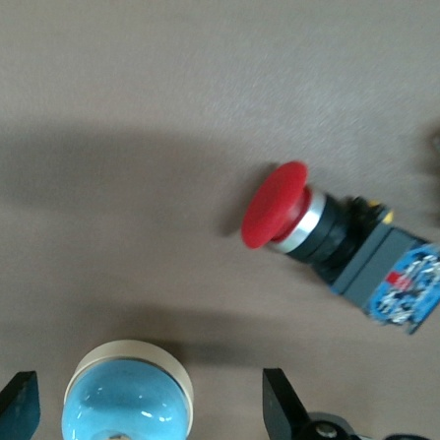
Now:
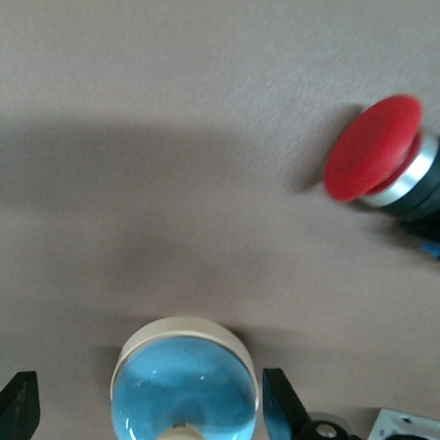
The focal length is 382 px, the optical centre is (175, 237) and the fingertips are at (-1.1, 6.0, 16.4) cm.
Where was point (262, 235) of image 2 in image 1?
[199, 266]
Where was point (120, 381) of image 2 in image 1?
[71, 394]
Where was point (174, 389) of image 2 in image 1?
[115, 405]
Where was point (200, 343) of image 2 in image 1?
[141, 364]
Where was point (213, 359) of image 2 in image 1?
[150, 380]
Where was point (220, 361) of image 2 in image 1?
[156, 382]
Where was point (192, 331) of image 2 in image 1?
[135, 354]
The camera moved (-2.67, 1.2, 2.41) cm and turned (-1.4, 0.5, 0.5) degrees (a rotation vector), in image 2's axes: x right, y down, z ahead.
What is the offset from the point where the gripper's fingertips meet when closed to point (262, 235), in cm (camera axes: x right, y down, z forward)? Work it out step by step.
Match in image 1: (199, 266)
Lens distortion: small
Without the rotation = (199, 266) rotated by (1.4, -0.5, -0.5) degrees = (196, 256)
Disparity in x = 196 - 262 = -66 px
Pixels from centre = 196 - 175 = 21 px
Depth = (focal length * move right - pixels from centre * move ahead) / disparity = (382 * (-2.67) - 21 * 2.41) / (-66) = (-1019.94 - 50.61) / (-66) = -1070.55 / (-66) = 16.2 cm
Right of the camera = (x - centre x) * depth / focal length = (262 - 175) * 16.2 / 382 = 3.7 cm
Down from the camera = (y - centre y) * depth / focal length = (235 - 237) * 16.2 / 382 = -0.1 cm
Offset = (right, down, depth) - fingertips = (3.7, -0.1, 16.2) - (-1.1, 6.0, 16.4) = (4.8, -6.1, -0.2) cm
Is that point where the fingertips would close? no
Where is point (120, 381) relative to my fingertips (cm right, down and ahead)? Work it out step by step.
Match in image 1: (71, 394)
Lens distortion: small
Without the rotation = (71, 394) rotated by (1.4, -0.5, -0.5) degrees = (70, 384)
Disparity in x = 70 - 120 = -50 px
Pixels from centre = 70 - 175 = -105 px
Depth = (focal length * move right - pixels from centre * move ahead) / disparity = (382 * (-2.67) - (-105) * 2.41) / (-50) = (-1019.94 - (-253.05)) / (-50) = -766.89 / (-50) = 15.3 cm
Right of the camera = (x - centre x) * depth / focal length = (120 - 175) * 15.3 / 382 = -2.2 cm
Down from the camera = (y - centre y) * depth / focal length = (381 - 237) * 15.3 / 382 = 5.8 cm
Offset = (right, down, depth) - fingertips = (-2.2, 5.8, 15.3) - (-1.1, 6.0, 16.4) = (-1.1, -0.2, -1.1) cm
Is that point where the fingertips would close? yes
